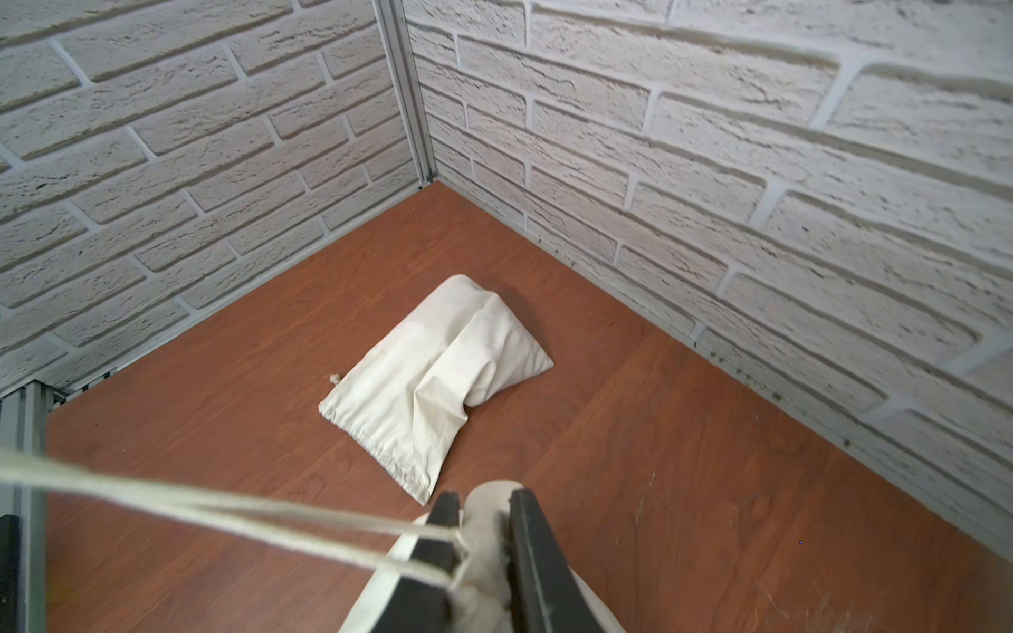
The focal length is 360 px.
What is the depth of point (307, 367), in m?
0.511
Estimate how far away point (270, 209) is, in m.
0.632
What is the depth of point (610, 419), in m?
0.422
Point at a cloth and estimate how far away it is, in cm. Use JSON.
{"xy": [459, 350], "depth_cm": 40.2}
